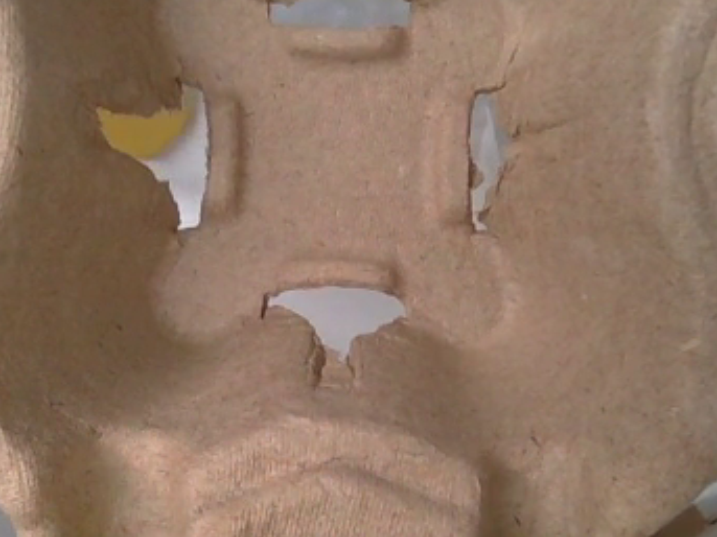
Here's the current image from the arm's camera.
Q: How far away from the viewer does the spot at column 230, row 489 sit? Tell me briefly.
A: Close to 8.8 centimetres.
Q: How far away from the viewer does the cup tray at column 329, row 74 sit? Tell me briefly.
A: Close to 12.9 centimetres.
Q: How far away from the viewer does the spot at column 124, row 406 sit? Tell me briefly.
A: Close to 9.7 centimetres.
Q: How far away from the viewer does the spot at column 283, row 86 sit? Tell me briefly.
A: Close to 12.9 centimetres.
Q: How far away from the viewer does the spot at column 552, row 145 sit? Tell me briefly.
A: Close to 11.6 centimetres.
Q: How far away from the viewer does the spot at column 686, row 395 sit? Tell me briefly.
A: Close to 8.9 centimetres.
Q: Depth to the spot at column 132, row 195, please. Answer in a sentence.
A: That's 11.3 centimetres.
Q: If I'm looking through this camera, how far away is the spot at column 239, row 512? Tell me briefly.
A: 8.6 centimetres or so.
